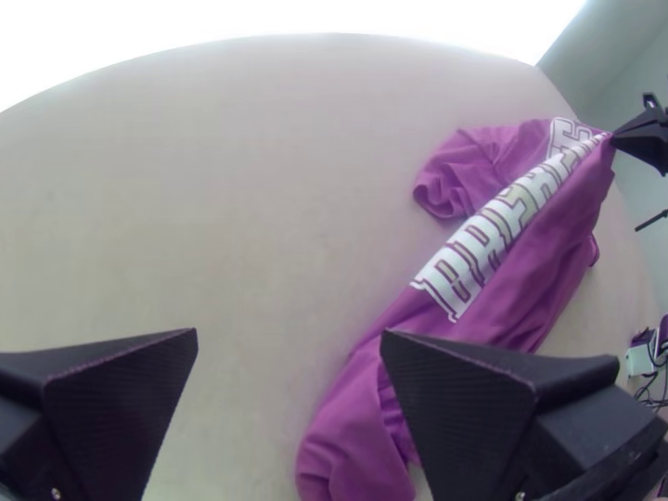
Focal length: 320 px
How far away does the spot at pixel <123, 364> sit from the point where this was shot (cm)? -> 5.7
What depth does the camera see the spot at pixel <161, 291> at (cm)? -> 22.5
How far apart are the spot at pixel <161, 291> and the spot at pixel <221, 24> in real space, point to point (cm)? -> 41.7
